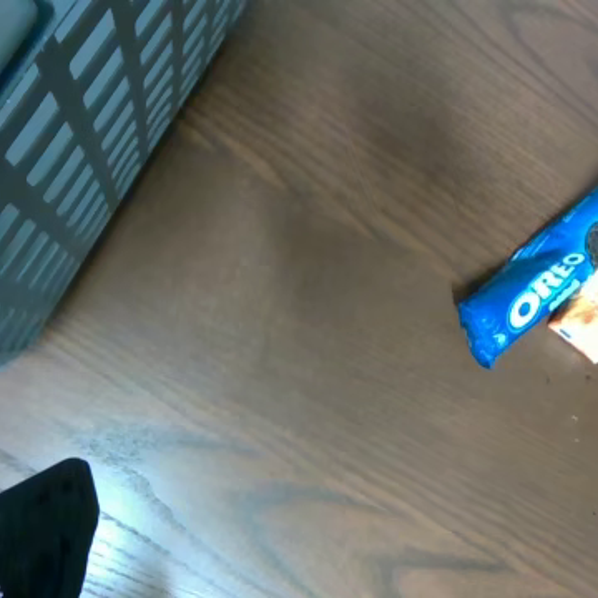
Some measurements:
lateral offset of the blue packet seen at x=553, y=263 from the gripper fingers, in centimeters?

Something like 15.7 cm to the right.

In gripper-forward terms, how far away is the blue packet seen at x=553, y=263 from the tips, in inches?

I'd say 12.4 in.

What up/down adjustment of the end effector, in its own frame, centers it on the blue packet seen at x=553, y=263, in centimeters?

It's 8.4 cm down in the gripper's frame.

